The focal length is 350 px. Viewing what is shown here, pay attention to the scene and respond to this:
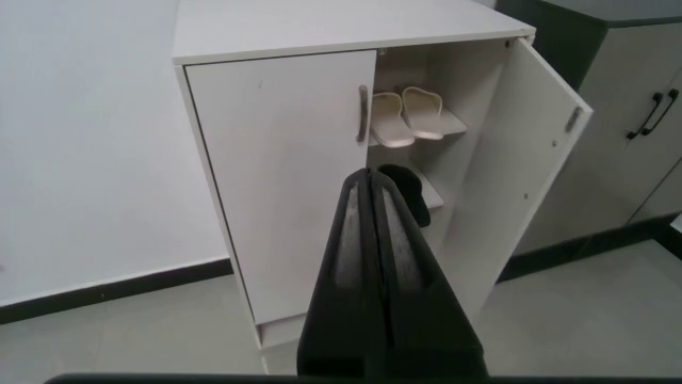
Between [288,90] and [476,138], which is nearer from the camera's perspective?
[288,90]

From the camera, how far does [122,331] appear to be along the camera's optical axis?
869 millimetres

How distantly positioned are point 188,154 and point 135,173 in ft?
0.375

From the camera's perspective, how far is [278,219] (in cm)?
55.4

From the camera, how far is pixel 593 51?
0.544 meters

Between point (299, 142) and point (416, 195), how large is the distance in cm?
37.6

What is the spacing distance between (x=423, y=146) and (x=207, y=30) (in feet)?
1.815

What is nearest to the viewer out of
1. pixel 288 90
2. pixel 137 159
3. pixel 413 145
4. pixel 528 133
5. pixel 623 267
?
pixel 288 90

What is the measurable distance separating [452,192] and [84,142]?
72.7 centimetres

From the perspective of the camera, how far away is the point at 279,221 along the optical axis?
0.556 m

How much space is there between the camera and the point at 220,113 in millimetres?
406

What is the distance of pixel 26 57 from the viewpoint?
541 millimetres

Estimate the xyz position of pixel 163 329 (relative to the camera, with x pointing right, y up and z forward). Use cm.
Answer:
(-44.5, -33.7, 87.7)

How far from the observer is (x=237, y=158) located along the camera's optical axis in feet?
1.491

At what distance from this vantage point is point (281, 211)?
0.546 meters

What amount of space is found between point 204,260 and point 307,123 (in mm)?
638

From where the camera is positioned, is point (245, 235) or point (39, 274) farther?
point (39, 274)

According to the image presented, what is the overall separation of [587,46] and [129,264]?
1.057 meters

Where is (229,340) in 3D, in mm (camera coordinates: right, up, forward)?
(-274, -361, 865)

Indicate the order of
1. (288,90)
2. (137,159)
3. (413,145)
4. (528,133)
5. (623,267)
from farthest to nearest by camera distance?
(623,267)
(413,145)
(137,159)
(528,133)
(288,90)

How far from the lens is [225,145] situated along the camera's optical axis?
0.436 metres

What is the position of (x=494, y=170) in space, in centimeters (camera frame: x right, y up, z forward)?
(27.4, 4.5, 61.7)

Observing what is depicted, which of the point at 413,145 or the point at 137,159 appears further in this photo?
the point at 413,145
